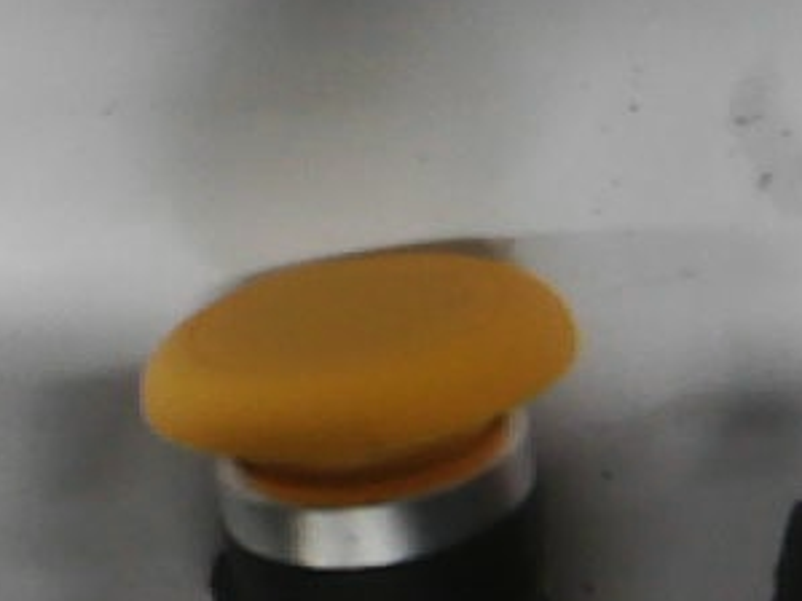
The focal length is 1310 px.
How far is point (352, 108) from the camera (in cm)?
13.0
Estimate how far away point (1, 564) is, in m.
0.136
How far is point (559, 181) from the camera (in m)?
0.132
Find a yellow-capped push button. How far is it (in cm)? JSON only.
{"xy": [368, 368], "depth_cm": 10.5}
